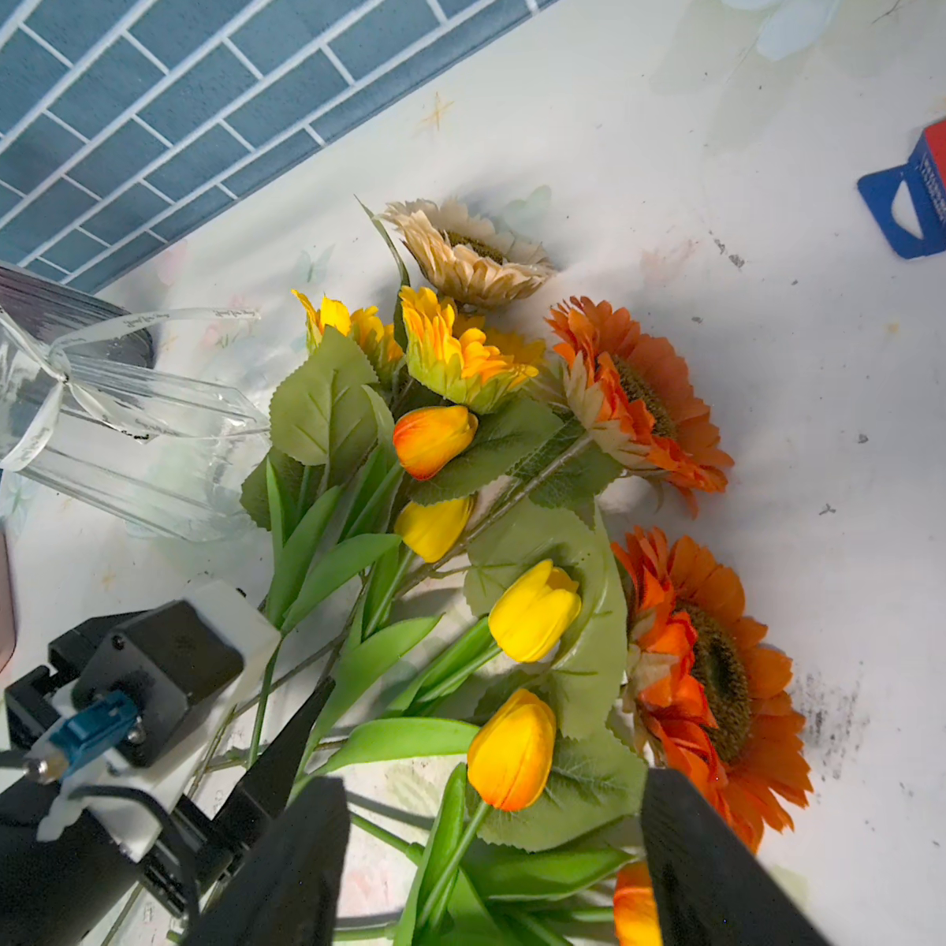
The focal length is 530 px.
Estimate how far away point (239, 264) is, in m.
0.493
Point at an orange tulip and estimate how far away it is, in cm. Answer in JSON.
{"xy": [433, 431], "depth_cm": 27.0}
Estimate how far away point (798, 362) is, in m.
0.244
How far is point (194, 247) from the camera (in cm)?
53.9
